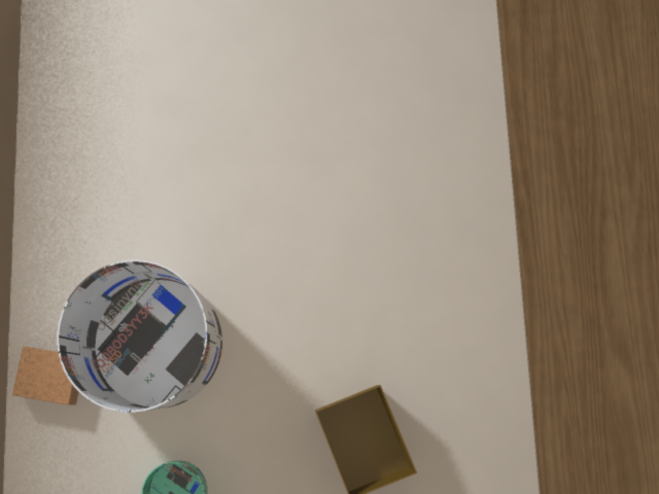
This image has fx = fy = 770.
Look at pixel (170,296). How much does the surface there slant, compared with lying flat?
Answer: 0°
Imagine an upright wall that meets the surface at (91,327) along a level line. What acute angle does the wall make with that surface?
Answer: 1°
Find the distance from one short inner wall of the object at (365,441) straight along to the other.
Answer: 0.106 m
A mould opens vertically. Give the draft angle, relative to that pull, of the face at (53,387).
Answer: 90°
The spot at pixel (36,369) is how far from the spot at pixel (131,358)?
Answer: 0.119 m
